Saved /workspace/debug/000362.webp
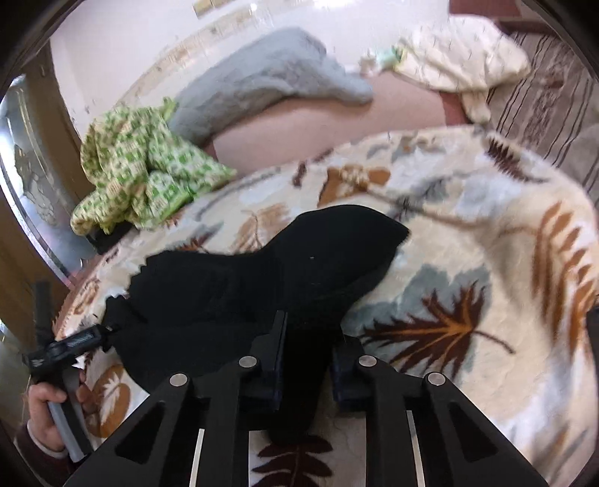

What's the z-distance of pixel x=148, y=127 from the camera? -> Approximately 487 mm.
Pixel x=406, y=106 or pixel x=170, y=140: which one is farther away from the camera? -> Pixel x=170, y=140.
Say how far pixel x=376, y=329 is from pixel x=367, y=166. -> Approximately 302 mm.
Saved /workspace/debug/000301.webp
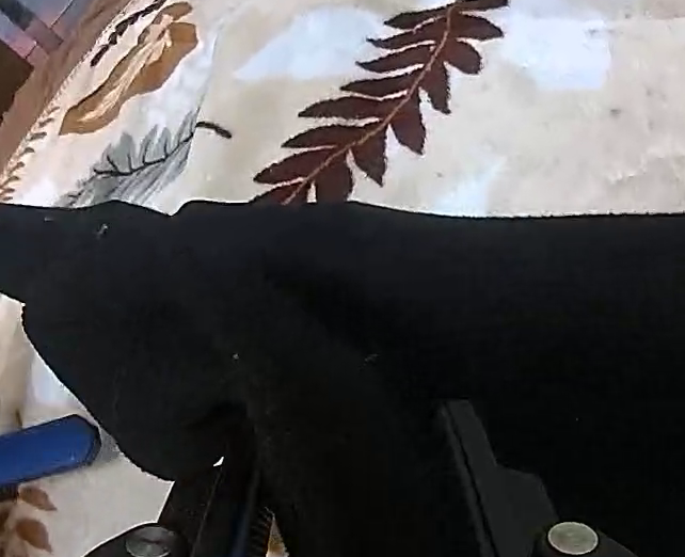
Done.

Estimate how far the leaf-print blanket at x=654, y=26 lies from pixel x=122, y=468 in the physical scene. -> Approximately 240 mm.
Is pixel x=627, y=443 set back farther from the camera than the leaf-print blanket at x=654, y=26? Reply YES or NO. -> NO.
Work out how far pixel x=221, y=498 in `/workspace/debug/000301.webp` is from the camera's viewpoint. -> Approximately 95 mm.
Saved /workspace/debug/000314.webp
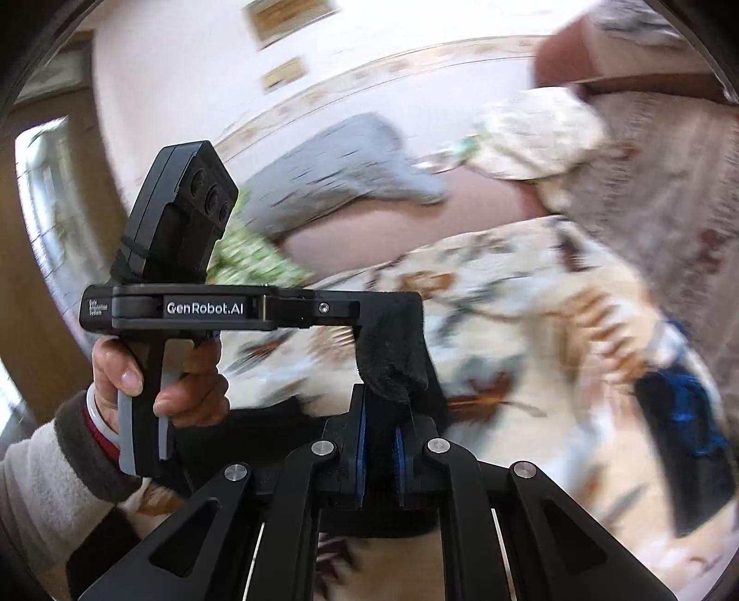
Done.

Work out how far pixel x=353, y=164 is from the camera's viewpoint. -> Approximately 585 mm.
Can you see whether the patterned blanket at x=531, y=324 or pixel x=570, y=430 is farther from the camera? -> The patterned blanket at x=531, y=324.
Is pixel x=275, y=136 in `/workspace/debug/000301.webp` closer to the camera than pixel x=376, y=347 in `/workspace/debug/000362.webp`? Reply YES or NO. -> NO.
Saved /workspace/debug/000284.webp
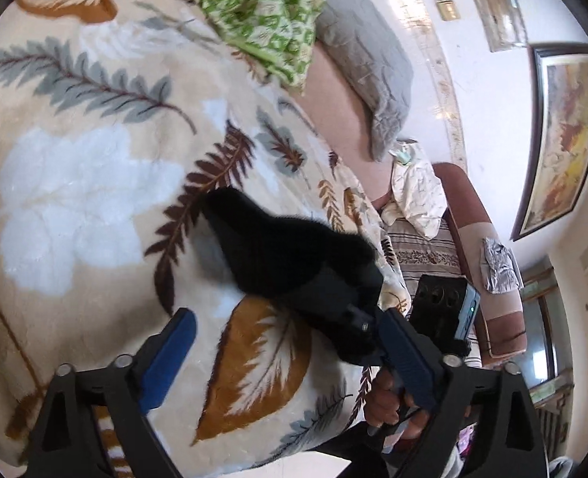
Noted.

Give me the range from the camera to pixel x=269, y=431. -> Approximately 156 mm.
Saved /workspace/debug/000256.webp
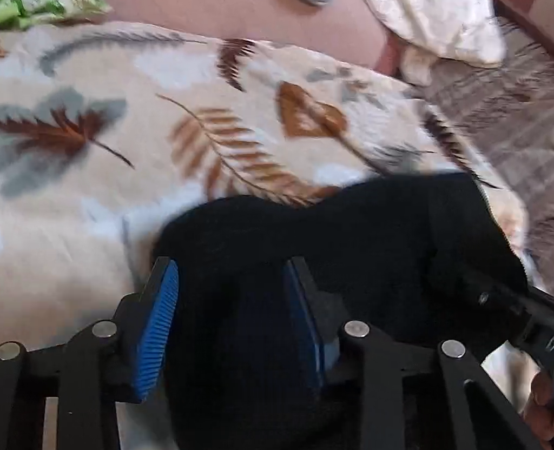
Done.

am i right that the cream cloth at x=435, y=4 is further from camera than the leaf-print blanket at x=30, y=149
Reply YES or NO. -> YES.
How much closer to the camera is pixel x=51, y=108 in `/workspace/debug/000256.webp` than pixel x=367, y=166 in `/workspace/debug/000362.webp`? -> 136 mm.
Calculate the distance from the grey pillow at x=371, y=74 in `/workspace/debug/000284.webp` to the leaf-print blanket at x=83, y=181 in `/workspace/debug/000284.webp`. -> Approximately 653 mm.
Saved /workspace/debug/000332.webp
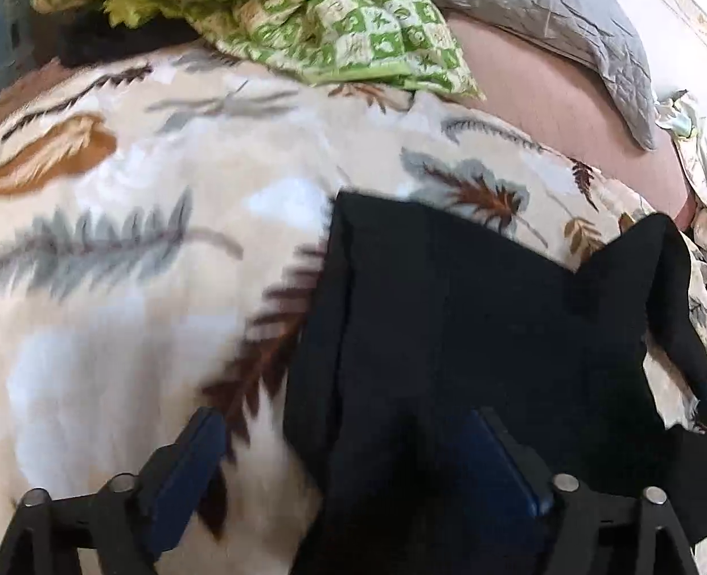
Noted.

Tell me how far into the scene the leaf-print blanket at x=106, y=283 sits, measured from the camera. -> Approximately 149 mm.
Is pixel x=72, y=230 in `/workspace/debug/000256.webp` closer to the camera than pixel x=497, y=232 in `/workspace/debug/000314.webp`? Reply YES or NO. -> YES.
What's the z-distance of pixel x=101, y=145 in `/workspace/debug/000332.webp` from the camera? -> Approximately 214 mm.
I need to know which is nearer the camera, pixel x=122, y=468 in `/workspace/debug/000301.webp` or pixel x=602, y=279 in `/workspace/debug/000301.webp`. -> Pixel x=602, y=279 in `/workspace/debug/000301.webp`.
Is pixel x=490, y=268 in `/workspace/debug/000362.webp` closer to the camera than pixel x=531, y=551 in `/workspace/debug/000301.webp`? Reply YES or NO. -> NO.
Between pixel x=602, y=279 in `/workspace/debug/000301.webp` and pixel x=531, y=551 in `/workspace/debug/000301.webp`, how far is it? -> Approximately 68 mm.
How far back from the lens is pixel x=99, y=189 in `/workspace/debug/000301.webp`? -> Approximately 358 mm.
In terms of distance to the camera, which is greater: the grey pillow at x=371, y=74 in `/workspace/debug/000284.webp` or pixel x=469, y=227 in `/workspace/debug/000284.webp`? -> Pixel x=469, y=227 in `/workspace/debug/000284.webp`.
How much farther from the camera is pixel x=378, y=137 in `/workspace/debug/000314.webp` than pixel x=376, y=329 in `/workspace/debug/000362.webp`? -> 457 mm.
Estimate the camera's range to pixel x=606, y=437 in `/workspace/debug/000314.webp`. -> Approximately 144 mm.
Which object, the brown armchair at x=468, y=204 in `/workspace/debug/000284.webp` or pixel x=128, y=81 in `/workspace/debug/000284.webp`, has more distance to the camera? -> The brown armchair at x=468, y=204 in `/workspace/debug/000284.webp`.
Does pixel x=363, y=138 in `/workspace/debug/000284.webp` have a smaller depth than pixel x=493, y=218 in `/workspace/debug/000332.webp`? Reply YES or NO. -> NO.
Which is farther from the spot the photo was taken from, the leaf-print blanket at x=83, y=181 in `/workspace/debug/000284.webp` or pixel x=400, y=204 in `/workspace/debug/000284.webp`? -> Pixel x=400, y=204 in `/workspace/debug/000284.webp`.
